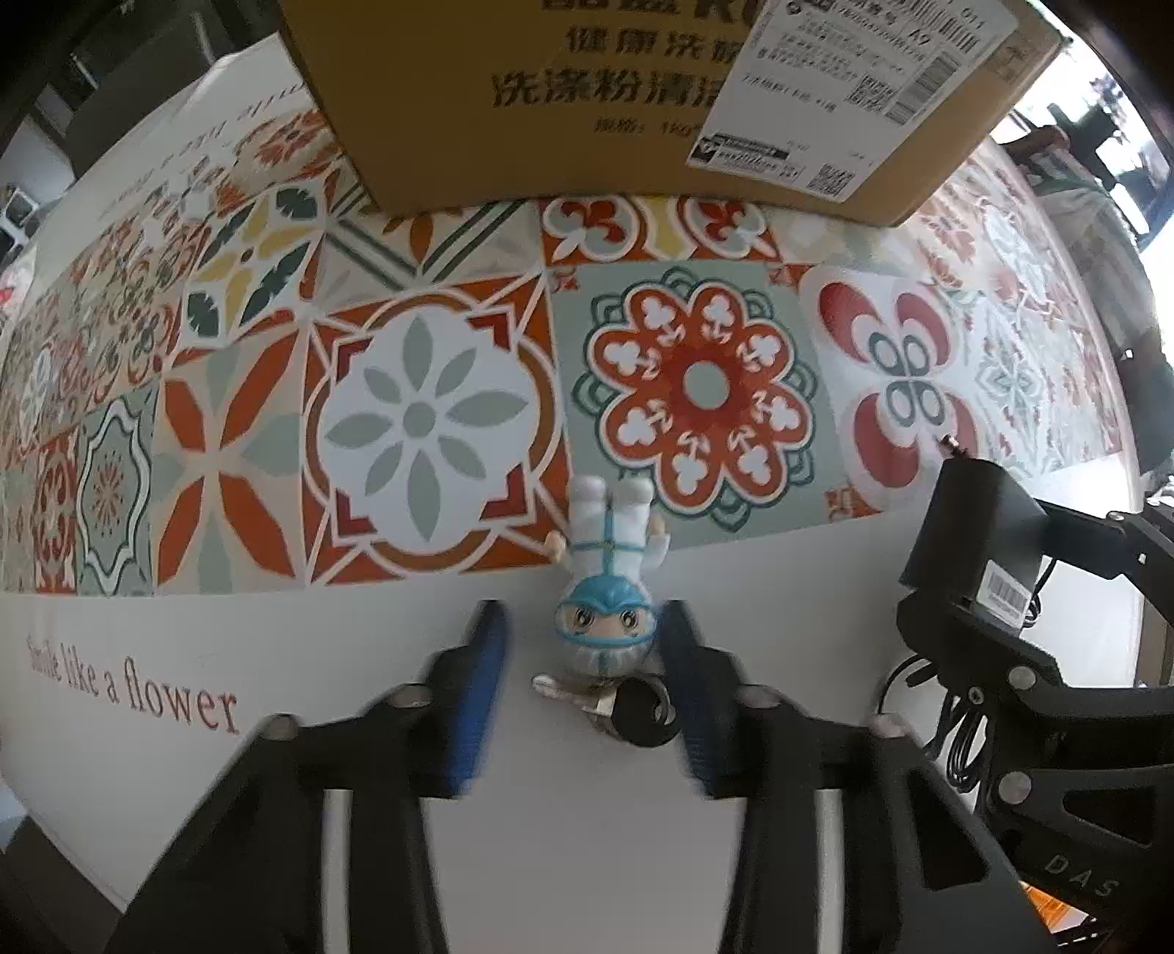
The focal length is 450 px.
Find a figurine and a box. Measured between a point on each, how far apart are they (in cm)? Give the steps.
Figurine: pixel (605, 617), depth ≈ 10.2 cm
Box: pixel (593, 124), depth ≈ 10.6 cm
Gap in the image plane ≈ 14.6 cm
Depth gap = 10.6 - 10.2 = 0.4 cm
Straight-line distance = √(gap in the image plane² + depth gap²) = √(14.6² + 0.4²) = 14.6 cm
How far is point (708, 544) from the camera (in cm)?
13.1
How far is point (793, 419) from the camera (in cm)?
13.6
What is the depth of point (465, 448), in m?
0.132
